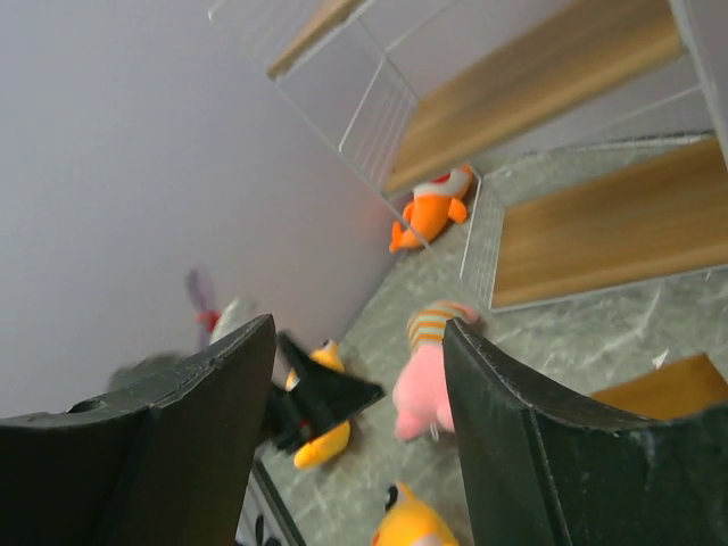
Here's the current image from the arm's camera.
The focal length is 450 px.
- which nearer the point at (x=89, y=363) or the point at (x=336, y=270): The point at (x=89, y=363)
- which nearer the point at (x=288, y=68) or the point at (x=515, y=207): The point at (x=288, y=68)
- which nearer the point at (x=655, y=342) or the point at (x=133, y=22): The point at (x=655, y=342)
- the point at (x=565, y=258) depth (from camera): 58cm
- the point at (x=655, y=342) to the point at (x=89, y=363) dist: 75cm
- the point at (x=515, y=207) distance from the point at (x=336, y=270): 34cm
